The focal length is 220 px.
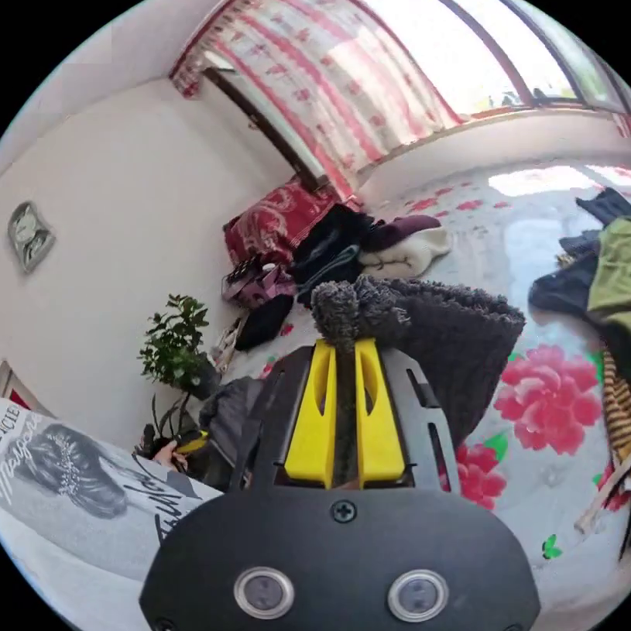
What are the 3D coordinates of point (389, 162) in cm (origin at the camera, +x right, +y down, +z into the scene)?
(59.0, -131.5, 156.2)

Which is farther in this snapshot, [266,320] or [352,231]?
[266,320]

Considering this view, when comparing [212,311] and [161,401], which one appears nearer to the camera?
[161,401]

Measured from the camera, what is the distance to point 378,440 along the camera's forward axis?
0.198 feet

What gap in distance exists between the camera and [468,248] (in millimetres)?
678

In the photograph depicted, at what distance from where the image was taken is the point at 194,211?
160.3cm

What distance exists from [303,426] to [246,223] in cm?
170.6

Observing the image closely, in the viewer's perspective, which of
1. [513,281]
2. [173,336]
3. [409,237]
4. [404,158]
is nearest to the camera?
[513,281]

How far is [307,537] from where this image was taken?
0.107ft

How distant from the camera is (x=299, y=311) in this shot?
3.762 ft

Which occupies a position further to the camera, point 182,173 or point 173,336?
point 182,173

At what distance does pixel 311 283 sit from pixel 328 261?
0.394 feet

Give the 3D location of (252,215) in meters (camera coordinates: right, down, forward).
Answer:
(-0.454, -0.715, 1.458)

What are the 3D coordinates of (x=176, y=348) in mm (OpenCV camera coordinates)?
(-719, 150, 992)

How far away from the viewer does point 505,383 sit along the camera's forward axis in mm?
293

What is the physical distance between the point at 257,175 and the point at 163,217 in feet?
3.566

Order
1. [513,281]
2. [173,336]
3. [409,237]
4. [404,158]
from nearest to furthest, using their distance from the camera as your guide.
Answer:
[513,281] → [409,237] → [173,336] → [404,158]

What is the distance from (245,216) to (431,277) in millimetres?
1380

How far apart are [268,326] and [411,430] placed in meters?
1.075

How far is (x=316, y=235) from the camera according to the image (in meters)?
0.900

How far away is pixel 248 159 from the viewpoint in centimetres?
198.5

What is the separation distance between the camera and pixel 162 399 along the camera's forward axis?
3.930 ft

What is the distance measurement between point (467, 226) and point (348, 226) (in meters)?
0.544
